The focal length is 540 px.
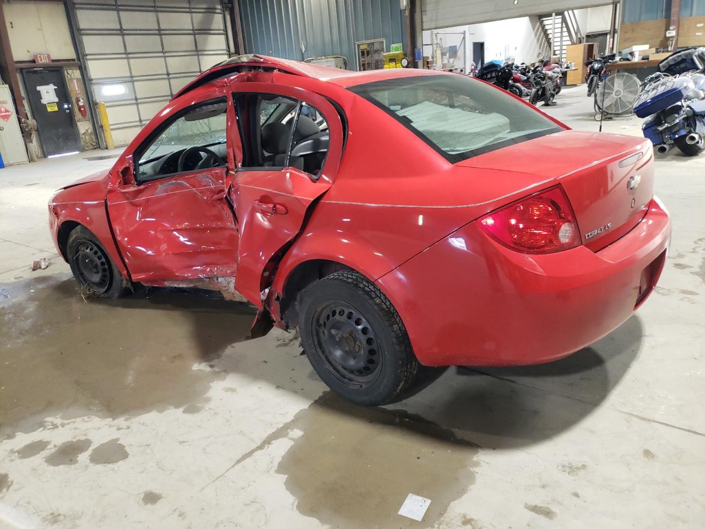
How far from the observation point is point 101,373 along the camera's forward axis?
3.03 meters

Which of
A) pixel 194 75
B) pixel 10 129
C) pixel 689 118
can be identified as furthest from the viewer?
pixel 194 75

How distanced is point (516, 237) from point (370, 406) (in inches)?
42.9

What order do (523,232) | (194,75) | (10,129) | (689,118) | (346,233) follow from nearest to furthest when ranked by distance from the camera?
1. (523,232)
2. (346,233)
3. (689,118)
4. (10,129)
5. (194,75)

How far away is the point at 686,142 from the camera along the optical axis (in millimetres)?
7176

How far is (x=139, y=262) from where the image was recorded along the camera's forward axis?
139 inches

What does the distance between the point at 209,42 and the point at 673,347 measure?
19434 mm

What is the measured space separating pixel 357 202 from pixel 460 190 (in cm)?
44

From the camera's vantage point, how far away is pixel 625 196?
2.15 meters

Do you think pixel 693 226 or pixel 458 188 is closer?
pixel 458 188

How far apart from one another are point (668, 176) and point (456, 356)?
562 cm

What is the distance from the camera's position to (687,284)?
346 centimetres

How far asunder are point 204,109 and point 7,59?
1432 centimetres

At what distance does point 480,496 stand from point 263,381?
1.29 metres

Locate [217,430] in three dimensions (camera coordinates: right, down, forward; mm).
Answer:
(-607, 749, 2422)

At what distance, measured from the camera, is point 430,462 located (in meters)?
2.10

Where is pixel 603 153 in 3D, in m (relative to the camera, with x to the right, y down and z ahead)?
(0.99, -0.44, 2.11)

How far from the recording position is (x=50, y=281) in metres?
4.68

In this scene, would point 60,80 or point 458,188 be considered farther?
point 60,80

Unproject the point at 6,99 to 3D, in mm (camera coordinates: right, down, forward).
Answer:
(-8740, -4165, 13562)

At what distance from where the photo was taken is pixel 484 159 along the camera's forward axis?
212 cm

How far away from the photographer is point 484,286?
1.89m
